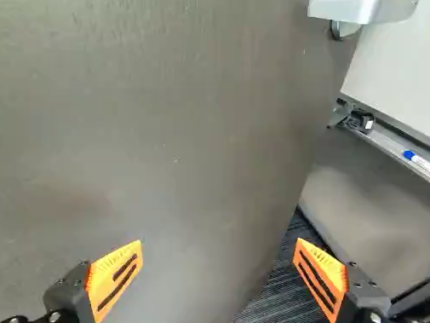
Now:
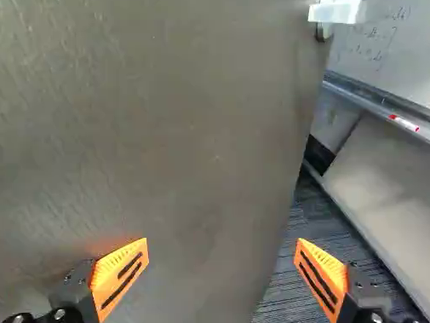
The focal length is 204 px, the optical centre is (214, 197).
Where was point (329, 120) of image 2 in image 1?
hidden
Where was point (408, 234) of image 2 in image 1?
[324, 194]
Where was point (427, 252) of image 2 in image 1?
[337, 206]
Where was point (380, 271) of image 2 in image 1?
[307, 227]
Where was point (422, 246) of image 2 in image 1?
[334, 202]
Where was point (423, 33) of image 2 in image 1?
hidden
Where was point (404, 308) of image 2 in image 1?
hidden
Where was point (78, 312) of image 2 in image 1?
on the gripper
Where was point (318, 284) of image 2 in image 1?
on the gripper
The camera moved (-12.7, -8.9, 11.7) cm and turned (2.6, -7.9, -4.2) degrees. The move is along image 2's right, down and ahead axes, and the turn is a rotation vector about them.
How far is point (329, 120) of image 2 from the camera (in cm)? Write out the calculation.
In image 1: hidden, so can't triangulate
Depth by eye ≈ 158.3 cm
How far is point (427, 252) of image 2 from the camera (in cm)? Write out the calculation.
In image 1: (337, 206)
Lens distortion: too large to triangulate
Depth by eye ≈ 83.1 cm
